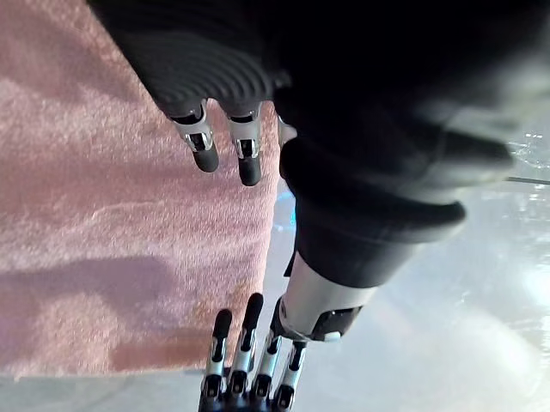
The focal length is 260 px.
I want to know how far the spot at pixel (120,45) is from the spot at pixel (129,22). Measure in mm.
12 mm.
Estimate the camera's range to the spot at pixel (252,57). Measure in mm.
73 mm.
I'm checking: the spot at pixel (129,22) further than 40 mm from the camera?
Yes.
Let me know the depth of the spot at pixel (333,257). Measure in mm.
81 mm.
